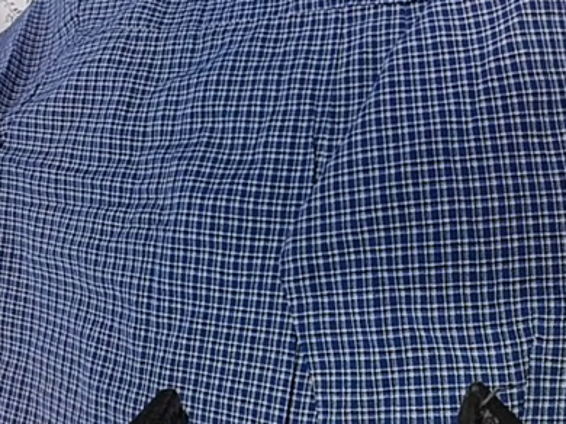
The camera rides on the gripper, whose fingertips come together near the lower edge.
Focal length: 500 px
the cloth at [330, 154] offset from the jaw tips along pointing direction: 6.3 in
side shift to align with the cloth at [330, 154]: Right by 0.3 in
